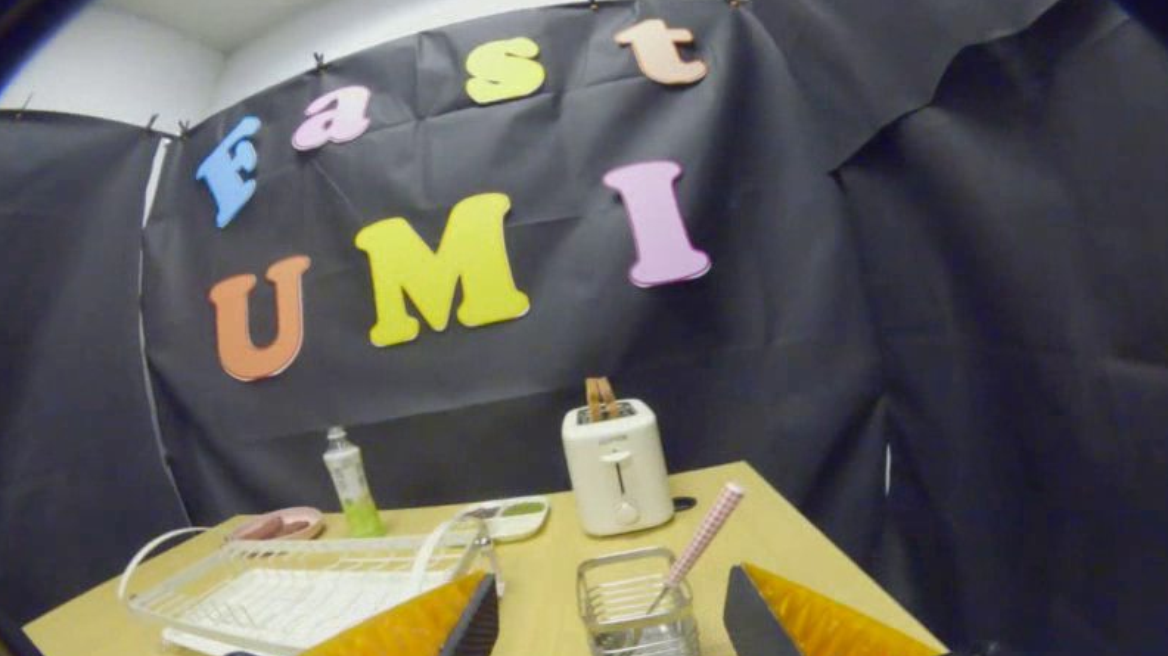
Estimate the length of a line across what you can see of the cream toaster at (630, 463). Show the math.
Real span ≈ 12.0 cm
Edges: (570, 475), (664, 457)
Apparent span = sqrt((664 - 570)^2 + (475 - 457)^2) = 96 px
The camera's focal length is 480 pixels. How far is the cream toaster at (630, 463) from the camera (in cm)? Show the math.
Distance = focal length * real span / apparent span = 480 * 12.0 / 96 = 60.0 cm
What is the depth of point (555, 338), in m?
0.884
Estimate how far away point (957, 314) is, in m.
0.606
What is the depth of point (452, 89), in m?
0.831
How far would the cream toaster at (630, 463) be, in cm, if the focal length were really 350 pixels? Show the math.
Distance = focal length * real span / apparent span = 350 * 12.0 / 96 = 43.8 cm
